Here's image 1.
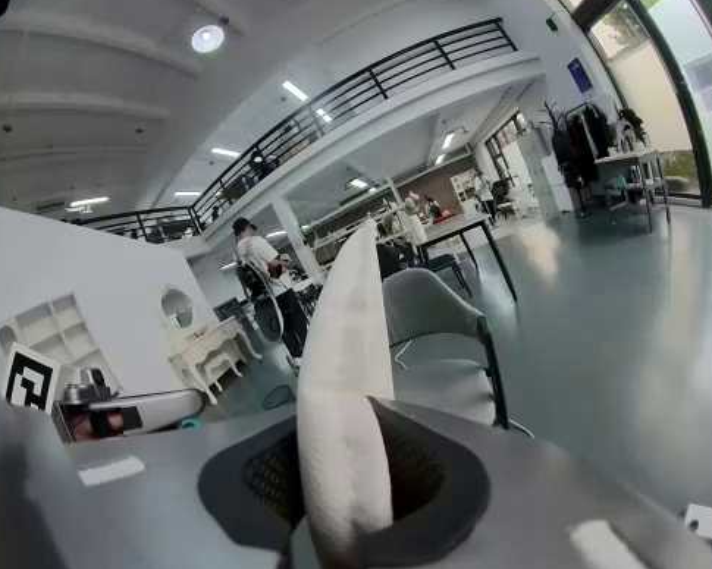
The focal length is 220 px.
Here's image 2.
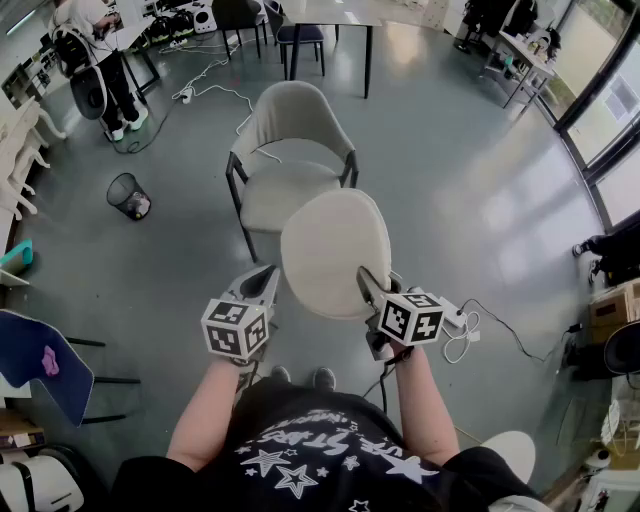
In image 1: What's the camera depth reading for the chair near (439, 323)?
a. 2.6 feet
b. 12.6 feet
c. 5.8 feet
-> a.
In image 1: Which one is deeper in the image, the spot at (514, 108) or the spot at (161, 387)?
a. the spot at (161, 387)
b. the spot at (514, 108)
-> b.
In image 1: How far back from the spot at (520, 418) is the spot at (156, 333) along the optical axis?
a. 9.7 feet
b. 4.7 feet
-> b.
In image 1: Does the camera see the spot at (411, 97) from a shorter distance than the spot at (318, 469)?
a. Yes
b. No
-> b.
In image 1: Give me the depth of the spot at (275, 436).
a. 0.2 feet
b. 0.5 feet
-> a.
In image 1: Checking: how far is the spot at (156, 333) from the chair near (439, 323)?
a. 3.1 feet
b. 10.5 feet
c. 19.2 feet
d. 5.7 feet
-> b.
